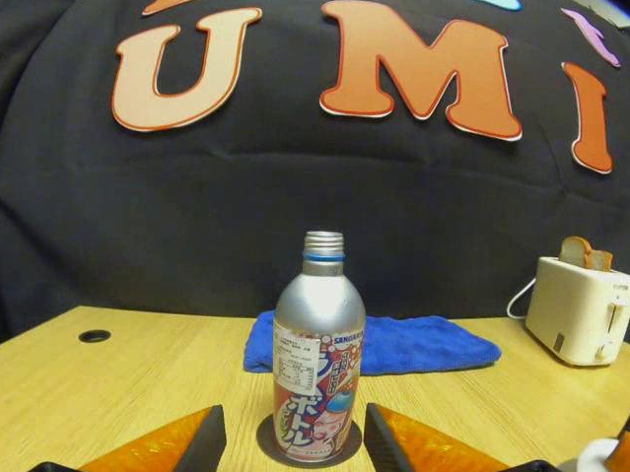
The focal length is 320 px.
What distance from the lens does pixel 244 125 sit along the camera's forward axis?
47.2 cm

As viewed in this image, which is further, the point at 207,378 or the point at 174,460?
the point at 207,378

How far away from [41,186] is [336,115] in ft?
1.968

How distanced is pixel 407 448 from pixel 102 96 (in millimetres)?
736

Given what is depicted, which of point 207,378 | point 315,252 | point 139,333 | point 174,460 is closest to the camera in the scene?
point 174,460

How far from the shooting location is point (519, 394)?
0.898 feet

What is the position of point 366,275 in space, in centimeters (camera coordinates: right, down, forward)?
(8.5, 7.2, 51.2)

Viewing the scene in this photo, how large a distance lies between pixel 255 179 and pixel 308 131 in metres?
0.119

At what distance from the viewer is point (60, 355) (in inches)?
12.10

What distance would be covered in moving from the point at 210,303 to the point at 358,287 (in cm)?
25.9

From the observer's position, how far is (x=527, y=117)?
474 mm

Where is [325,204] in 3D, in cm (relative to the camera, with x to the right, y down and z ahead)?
(1.7, -5.6, 49.0)

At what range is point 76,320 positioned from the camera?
0.437 m

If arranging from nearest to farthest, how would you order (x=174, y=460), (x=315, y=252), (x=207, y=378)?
(x=174, y=460) < (x=315, y=252) < (x=207, y=378)

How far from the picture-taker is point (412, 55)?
45.0 centimetres

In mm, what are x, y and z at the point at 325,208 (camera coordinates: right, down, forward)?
(17, -49, 491)

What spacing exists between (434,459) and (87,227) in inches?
25.10

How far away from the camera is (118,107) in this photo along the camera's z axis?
18.60 inches

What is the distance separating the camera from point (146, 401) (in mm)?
248

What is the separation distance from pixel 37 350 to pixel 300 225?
1.563 ft

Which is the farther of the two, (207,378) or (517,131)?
(517,131)

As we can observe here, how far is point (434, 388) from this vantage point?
0.309 meters

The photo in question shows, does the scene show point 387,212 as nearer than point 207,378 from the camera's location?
No
